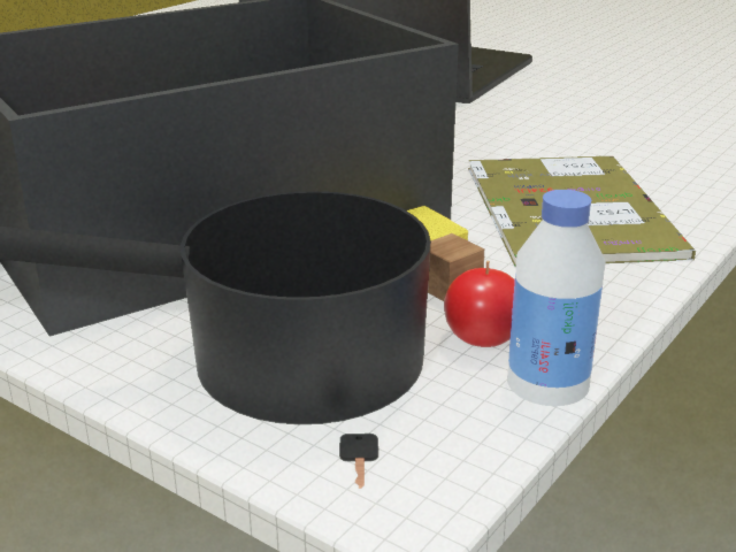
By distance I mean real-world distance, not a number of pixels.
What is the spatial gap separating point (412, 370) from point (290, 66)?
1.608 ft

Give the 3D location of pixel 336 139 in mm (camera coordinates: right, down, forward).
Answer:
(-26, -113, 790)

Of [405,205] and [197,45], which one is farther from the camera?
[197,45]

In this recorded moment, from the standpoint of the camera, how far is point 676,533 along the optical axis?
175.1cm

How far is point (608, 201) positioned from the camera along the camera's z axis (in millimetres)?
917

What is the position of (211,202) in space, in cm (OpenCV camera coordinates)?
(-12.4, -5.8, 74.8)

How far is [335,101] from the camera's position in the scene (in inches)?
30.49

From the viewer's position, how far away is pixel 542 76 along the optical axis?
133.9cm

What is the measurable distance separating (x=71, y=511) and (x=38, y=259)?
1.322m

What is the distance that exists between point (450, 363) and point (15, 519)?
54.28 inches

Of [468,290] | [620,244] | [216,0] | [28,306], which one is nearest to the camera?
[468,290]

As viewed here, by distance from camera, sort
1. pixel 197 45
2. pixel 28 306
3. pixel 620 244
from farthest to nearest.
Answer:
pixel 197 45 > pixel 620 244 > pixel 28 306

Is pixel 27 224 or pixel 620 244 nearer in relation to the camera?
pixel 27 224

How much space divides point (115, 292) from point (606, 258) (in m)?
0.413

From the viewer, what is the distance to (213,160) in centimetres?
73.5

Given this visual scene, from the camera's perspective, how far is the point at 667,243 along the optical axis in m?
0.835

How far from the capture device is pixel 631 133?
1122 millimetres

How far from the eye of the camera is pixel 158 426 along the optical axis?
61.9 centimetres

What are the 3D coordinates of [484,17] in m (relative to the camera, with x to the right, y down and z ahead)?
(0.205, -0.453, 1.666)

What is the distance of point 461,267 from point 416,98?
0.537 feet

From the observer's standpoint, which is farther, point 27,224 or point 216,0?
point 216,0

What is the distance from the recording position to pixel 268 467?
1.907 feet

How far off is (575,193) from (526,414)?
0.149 m
